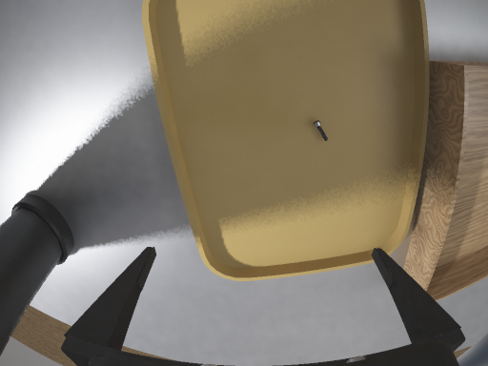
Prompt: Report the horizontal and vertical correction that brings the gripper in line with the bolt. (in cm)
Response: 4.4 centimetres to the right; 2.9 centimetres up

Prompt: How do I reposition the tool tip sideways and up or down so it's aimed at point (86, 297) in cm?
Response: 24.1 centimetres to the left; 20.6 centimetres down

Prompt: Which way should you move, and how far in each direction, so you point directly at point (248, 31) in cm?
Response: 0.9 centimetres to the left; 9.7 centimetres up

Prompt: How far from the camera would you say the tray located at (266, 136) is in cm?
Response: about 18.2 centimetres

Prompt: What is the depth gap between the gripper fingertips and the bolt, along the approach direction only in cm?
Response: about 9.5 centimetres

